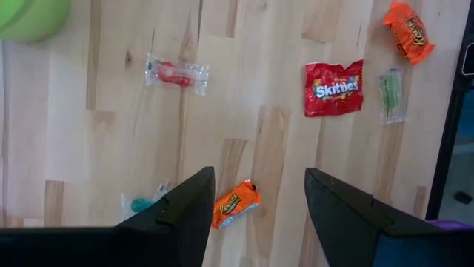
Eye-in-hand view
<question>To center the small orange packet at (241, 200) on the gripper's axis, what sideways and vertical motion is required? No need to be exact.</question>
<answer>About 1 centimetre to the left and 13 centimetres down.</answer>
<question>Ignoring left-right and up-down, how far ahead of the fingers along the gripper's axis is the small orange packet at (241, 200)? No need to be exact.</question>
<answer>Looks like 17 centimetres.</answer>
